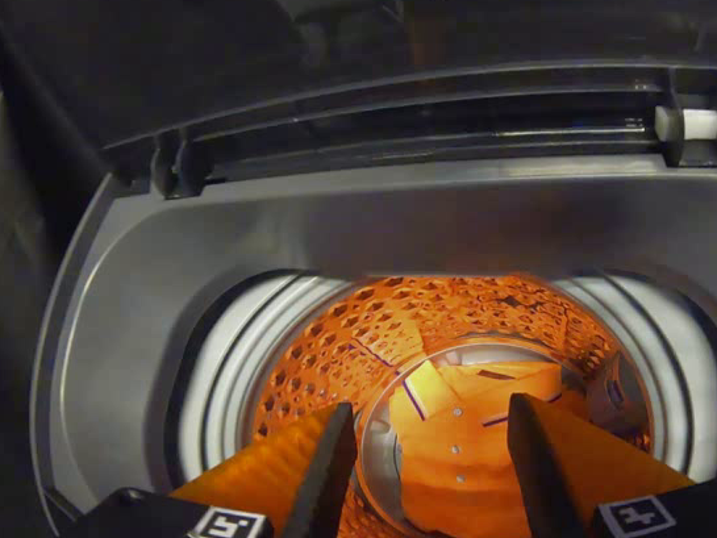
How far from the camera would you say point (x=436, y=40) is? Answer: 0.126 m.
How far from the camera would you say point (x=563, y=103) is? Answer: 0.133 m.
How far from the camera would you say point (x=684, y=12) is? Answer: 0.081 m.
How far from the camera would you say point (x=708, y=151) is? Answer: 0.102 m.
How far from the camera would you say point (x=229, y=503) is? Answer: 0.086 m.
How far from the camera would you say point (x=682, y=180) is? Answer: 0.107 m.
